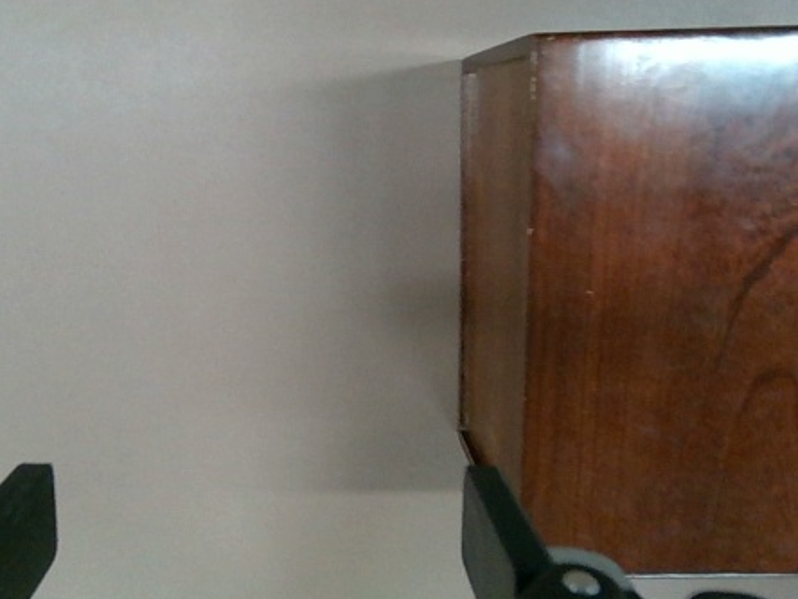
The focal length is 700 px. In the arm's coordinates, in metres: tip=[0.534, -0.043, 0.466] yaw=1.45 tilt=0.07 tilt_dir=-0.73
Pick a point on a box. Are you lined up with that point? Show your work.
Box: pixel (692, 306)
Where the gripper would land: (311, 234)
Gap right in the image ≈ 0.235 m
Gap up in the image ≈ -0.018 m
Image right, in the arm's axes = (cos(yaw), sin(yaw)) = (cos(1.45), sin(1.45)) = (0.121, 0.993)
Image up, in the arm's axes = (-sin(yaw), cos(yaw)) = (-0.993, 0.121)
Move = gap right × image right + gap up × image up = 0.235 × (0.121, 0.993) + (-0.018) × (-0.993, 0.121) = (0.046, 0.231) m
Target = tip + move = (0.534, -0.043) + (0.046, 0.231) = (0.580, 0.188) m
Distance to move = √(0.046² + 0.231²) = 0.236 m
Lined up (within 0.02 m)? 0.236 ≥ 0.02, so no
